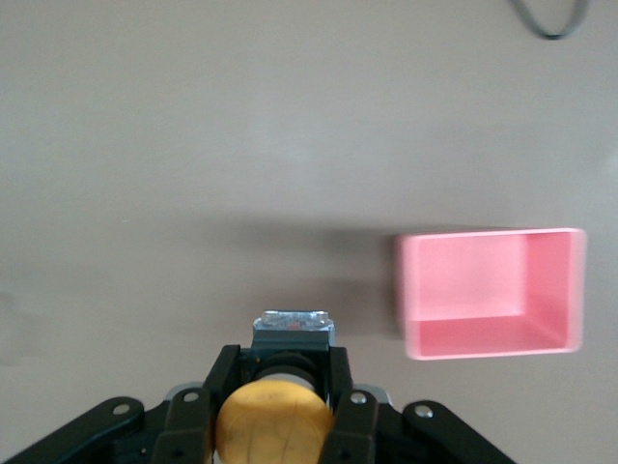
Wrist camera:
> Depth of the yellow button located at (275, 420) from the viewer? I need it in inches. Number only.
4.4
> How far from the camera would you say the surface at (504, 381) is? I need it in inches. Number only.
15.7
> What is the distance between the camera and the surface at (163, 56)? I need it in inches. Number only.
14.1
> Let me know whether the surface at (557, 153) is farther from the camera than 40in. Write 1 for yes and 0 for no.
0
